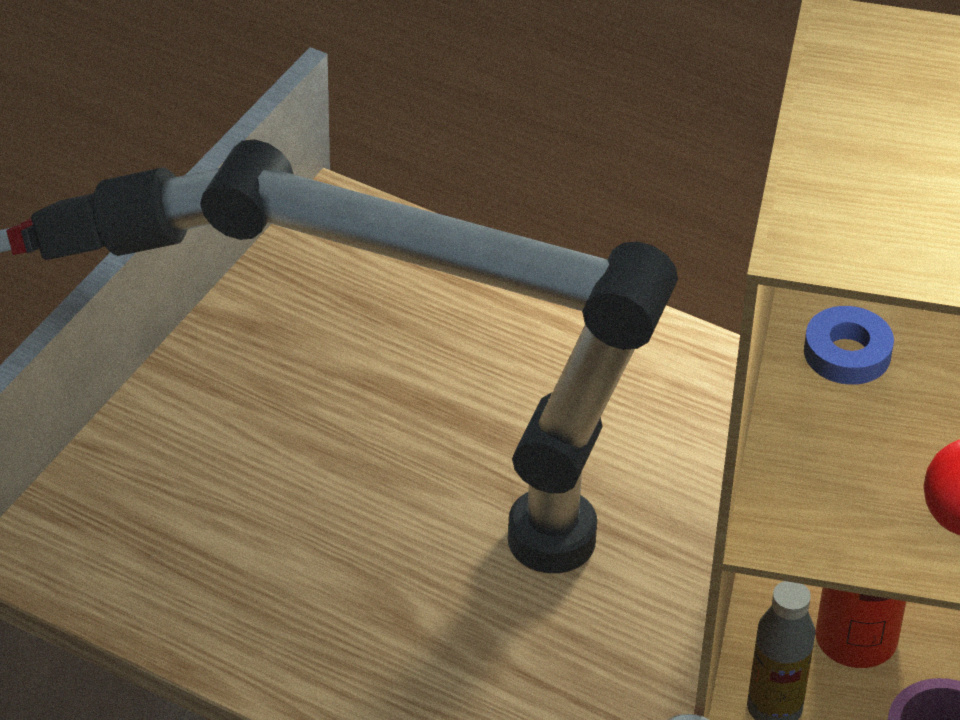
[INFO] nearer to lens (the spot at pixel (436, 54) / the spot at pixel (766, 592)): the spot at pixel (766, 592)
[INFO] depth of the bottle at (782, 655): 2.32 metres
[INFO] the spot at pixel (262, 174) camera depth: 2.44 metres
[INFO] 3D dist the spot at pixel (436, 54) to the bottle at (782, 655): 1.83 metres
[INFO] viewer distance to the spot at pixel (532, 75): 3.97 metres
[INFO] which farther the spot at pixel (202, 495) or the spot at pixel (956, 111): the spot at pixel (202, 495)
[INFO] the spot at pixel (478, 510) depth estimate: 2.56 metres
